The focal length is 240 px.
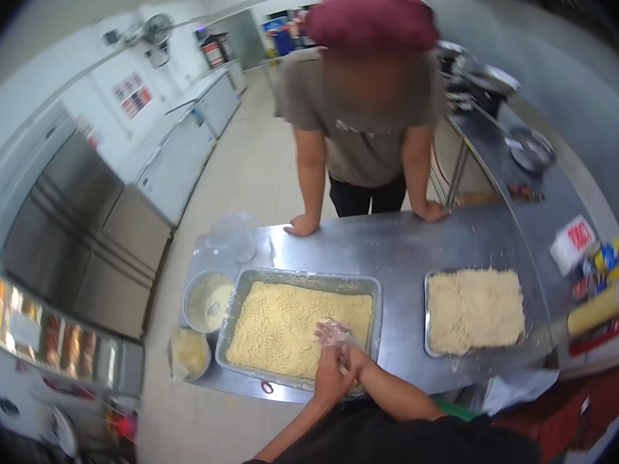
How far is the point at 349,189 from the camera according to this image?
3.812 ft

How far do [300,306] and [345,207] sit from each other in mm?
672

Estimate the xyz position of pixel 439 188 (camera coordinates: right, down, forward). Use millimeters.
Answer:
(1079, -364, 1744)

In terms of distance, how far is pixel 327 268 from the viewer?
2.810 feet

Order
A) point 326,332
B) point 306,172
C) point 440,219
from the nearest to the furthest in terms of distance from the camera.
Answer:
point 326,332 → point 306,172 → point 440,219

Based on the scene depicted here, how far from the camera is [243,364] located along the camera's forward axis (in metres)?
0.624

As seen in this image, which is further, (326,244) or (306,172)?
(326,244)

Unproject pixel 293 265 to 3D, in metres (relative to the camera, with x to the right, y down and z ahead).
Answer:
(-0.060, 0.129, 0.898)

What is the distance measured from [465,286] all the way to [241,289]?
720mm

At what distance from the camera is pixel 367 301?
2.307 ft

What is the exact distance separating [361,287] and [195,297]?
1.998 ft

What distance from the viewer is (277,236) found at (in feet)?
3.261

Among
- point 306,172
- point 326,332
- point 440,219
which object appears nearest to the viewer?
point 326,332

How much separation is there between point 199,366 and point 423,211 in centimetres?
97.3

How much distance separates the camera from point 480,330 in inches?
20.77

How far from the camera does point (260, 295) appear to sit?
767 mm

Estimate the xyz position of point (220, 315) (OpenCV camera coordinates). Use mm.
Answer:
(-352, 329, 846)

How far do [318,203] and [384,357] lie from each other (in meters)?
0.584

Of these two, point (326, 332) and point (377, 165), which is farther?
point (377, 165)

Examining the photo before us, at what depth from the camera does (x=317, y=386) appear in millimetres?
438

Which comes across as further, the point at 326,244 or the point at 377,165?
the point at 326,244

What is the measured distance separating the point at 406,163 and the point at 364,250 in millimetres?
355

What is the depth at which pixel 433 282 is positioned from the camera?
682 mm
